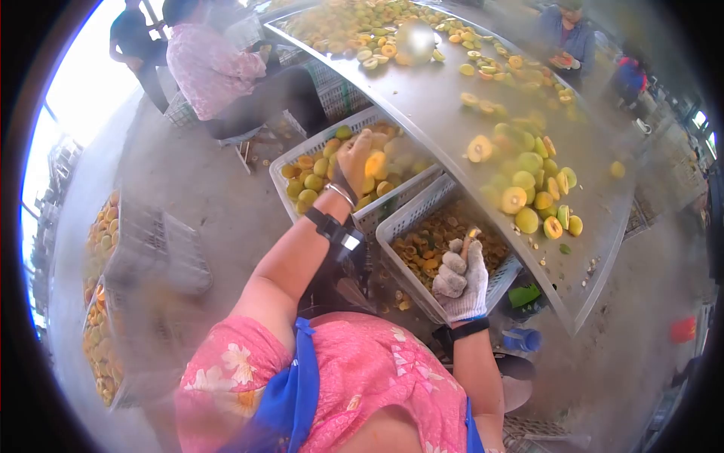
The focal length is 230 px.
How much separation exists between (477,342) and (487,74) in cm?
90.5

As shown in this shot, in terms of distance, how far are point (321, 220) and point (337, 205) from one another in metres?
0.039

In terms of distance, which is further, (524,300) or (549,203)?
(524,300)

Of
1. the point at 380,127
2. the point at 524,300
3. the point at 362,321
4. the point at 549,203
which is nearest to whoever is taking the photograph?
the point at 362,321

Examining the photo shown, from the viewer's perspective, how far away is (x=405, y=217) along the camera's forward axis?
2.208ft

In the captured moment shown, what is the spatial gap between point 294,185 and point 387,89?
447 millimetres

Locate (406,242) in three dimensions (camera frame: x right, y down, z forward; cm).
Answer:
(11.2, 5.7, 76.8)

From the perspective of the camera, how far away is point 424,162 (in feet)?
2.398

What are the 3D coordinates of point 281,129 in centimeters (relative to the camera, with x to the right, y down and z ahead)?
(-50.9, -53.1, 113.9)

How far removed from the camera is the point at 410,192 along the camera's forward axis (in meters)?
0.754

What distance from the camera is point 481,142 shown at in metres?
0.511

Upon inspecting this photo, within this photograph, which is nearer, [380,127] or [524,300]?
[524,300]

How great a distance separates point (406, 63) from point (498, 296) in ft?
2.825

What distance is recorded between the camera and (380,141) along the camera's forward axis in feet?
1.479

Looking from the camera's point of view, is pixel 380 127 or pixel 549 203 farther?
pixel 380 127

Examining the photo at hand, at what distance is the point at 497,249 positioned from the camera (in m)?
0.767

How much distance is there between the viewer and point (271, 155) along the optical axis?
3.510 feet

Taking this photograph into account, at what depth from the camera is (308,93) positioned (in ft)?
2.640

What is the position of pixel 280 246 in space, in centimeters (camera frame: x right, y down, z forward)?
(-14.7, 3.4, 34.7)

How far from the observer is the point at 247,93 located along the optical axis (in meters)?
0.674

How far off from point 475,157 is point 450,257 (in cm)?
29.0

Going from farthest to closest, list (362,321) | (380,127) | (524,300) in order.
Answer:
1. (380,127)
2. (524,300)
3. (362,321)

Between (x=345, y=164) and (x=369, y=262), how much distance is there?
0.819ft
